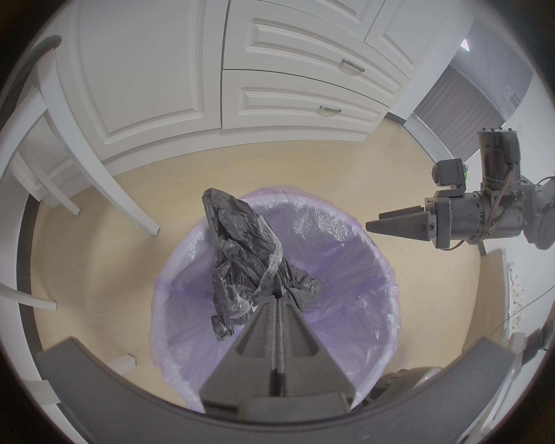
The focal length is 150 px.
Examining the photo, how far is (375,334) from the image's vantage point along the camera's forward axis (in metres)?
0.122

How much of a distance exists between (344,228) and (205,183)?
400 mm

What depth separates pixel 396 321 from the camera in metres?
0.114

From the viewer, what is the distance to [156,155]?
0.378 m

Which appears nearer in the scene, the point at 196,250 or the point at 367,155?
the point at 196,250

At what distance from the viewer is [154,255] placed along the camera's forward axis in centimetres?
29.5

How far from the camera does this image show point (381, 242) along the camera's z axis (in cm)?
46.3

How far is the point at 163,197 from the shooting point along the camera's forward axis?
360mm

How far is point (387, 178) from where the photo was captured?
0.660m

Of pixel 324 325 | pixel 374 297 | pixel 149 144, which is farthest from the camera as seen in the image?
pixel 149 144

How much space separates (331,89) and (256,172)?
396mm

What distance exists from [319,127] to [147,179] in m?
0.675

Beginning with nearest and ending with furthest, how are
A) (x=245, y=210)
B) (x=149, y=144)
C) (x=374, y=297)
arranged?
1. (x=245, y=210)
2. (x=374, y=297)
3. (x=149, y=144)

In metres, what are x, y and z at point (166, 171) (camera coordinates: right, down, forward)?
(-0.351, -0.163, 0.397)

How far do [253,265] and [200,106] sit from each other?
445 mm

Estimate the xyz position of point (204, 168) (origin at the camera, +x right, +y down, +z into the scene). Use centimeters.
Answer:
(-23.0, -17.2, 43.2)

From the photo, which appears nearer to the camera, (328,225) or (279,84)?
(328,225)

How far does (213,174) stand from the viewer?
430 mm

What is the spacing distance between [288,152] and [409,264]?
64.8cm

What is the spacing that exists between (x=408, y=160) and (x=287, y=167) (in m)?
1.139

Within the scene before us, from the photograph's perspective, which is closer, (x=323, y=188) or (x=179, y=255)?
(x=179, y=255)

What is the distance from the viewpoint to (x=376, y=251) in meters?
0.150

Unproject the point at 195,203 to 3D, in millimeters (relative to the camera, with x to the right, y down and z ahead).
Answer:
(-222, -53, 377)
